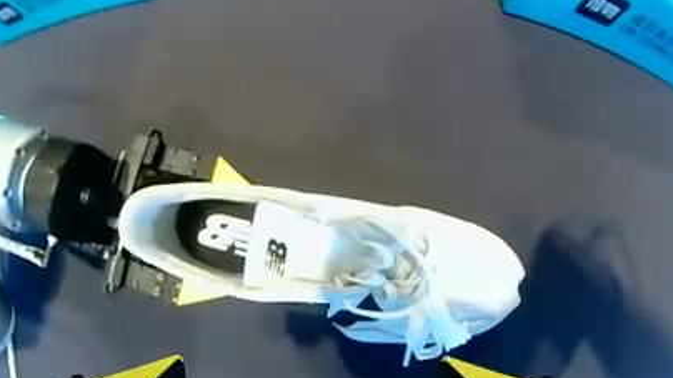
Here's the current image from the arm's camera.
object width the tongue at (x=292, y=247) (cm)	5.2
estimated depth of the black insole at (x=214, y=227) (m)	0.262
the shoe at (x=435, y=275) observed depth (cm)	21.5
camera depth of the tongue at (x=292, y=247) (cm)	19.6
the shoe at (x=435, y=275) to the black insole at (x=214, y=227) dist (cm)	16.5
